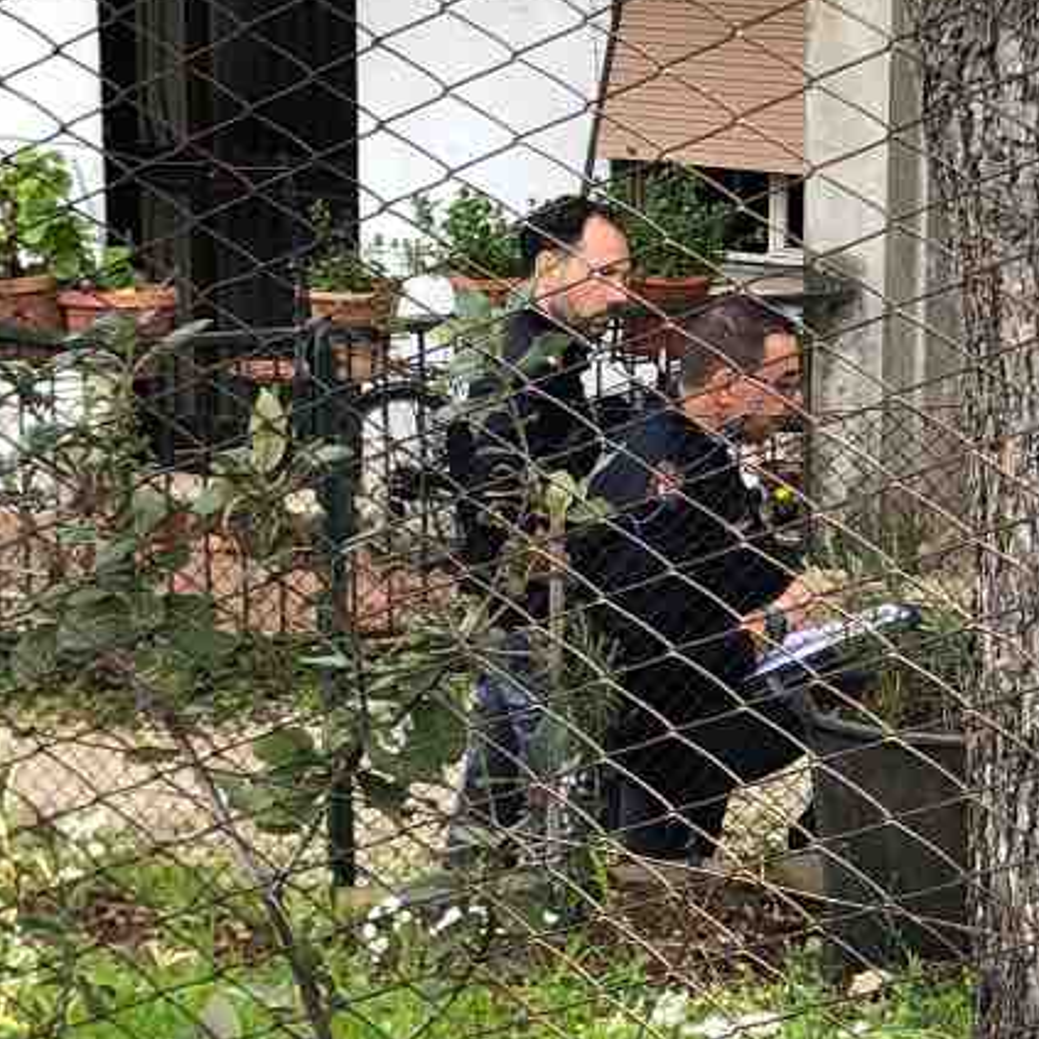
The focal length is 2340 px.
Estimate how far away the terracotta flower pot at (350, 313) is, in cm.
874.2
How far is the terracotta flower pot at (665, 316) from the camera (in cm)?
793.8
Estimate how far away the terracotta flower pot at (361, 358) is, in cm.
667.2
